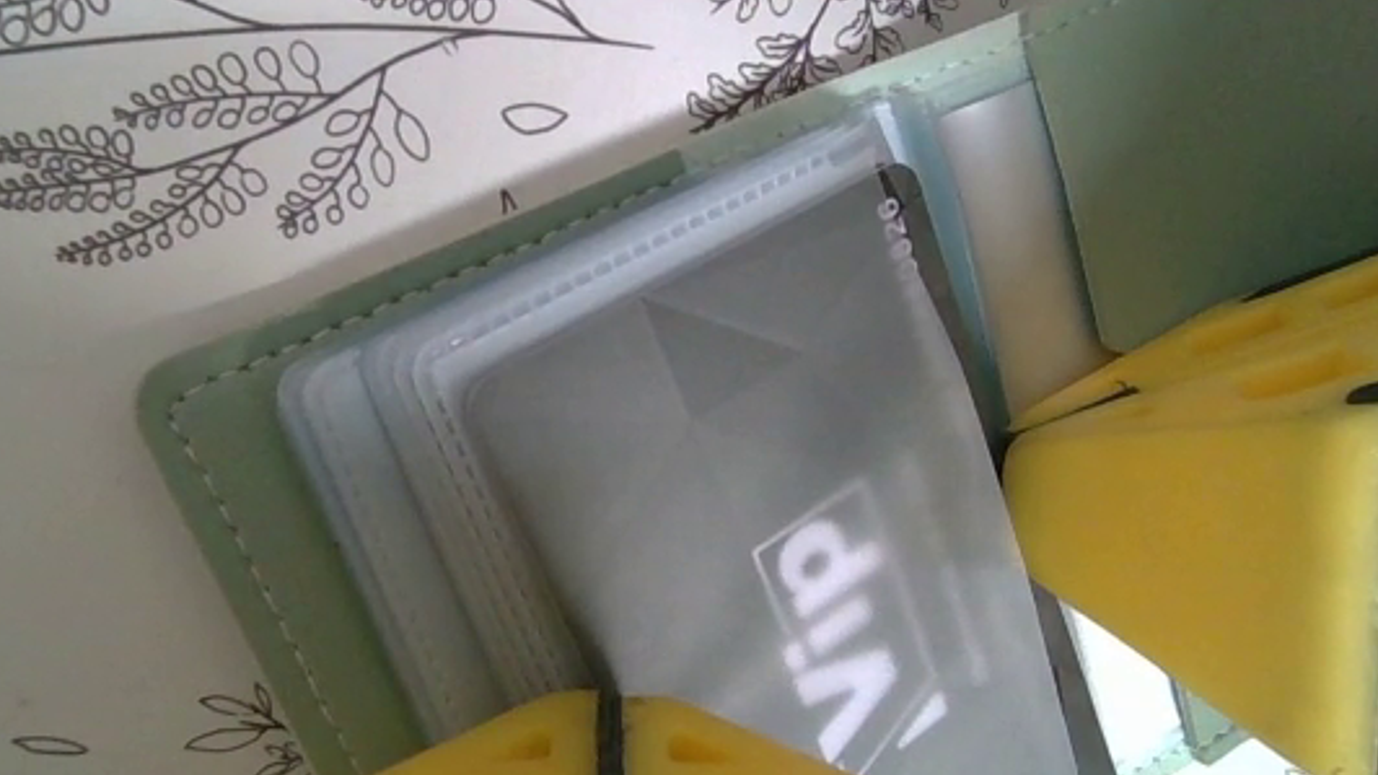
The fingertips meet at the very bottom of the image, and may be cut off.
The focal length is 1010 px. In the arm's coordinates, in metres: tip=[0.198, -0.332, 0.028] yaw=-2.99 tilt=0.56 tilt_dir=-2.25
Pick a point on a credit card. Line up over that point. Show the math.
Credit card: at (788, 506)
Going straight down, the gripper lands at: (550, 692)
Gap right in the picture ≈ 0.019 m
Gap up in the picture ≈ 0.020 m
Picture right, in the arm's axes = (cos(yaw), sin(yaw)) = (cos(-2.99), sin(-2.99)) = (-0.989, -0.151)
Picture up, in the arm's axes = (-sin(yaw), cos(yaw)) = (0.151, -0.989)
Move = gap right × picture right + gap up × picture up = 0.019 × (-0.989, -0.151) + 0.020 × (0.151, -0.989) = (-0.016, -0.023) m
Target = tip + move = (0.198, -0.332) + (-0.016, -0.023) = (0.182, -0.355) m
Length of the move = √((-0.016)² + (-0.023)²) = 0.028 m
Lined up to begin with (within 0.02 m)? 0.028 ≥ 0.02, so no
